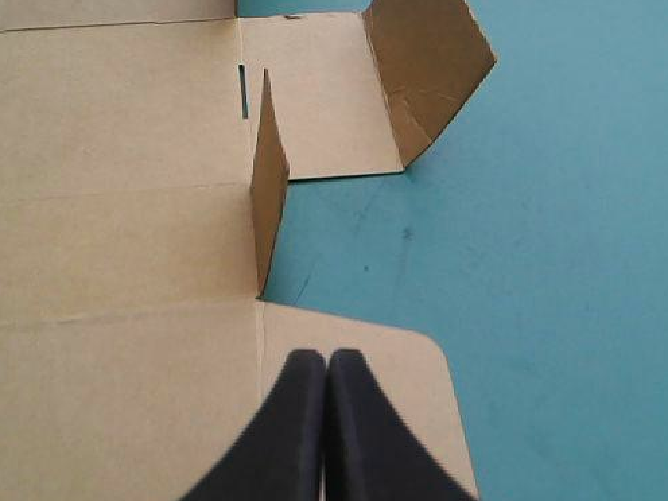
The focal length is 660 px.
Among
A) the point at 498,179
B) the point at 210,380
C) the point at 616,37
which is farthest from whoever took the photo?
the point at 616,37

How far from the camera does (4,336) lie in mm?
357

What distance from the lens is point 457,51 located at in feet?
1.35

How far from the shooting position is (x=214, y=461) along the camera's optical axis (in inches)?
12.82

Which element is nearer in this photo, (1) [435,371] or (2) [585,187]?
(1) [435,371]

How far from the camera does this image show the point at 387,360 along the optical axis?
1.187 ft

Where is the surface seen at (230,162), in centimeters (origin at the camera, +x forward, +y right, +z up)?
(44.1, -6.9, 5.9)

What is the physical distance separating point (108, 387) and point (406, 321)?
16.2 cm

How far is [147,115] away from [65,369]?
0.19 m

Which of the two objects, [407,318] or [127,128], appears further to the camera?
[127,128]

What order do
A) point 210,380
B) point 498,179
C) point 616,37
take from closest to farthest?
point 210,380 → point 498,179 → point 616,37

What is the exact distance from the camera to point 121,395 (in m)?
0.34

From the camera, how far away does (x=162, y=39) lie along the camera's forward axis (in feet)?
1.68

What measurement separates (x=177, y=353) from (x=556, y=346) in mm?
207

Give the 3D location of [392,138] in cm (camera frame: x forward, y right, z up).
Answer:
(46.1, 4.1, 7.8)

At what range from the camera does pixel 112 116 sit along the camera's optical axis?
45.9cm

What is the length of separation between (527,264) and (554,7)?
279mm

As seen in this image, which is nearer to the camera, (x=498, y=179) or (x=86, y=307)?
(x=86, y=307)

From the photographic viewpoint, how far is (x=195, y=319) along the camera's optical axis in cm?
36.9

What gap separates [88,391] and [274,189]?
5.52 inches

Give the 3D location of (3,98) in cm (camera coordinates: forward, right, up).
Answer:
(46.4, -23.4, 10.7)

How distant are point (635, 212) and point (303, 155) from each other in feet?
0.71

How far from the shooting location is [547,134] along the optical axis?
1.552 feet
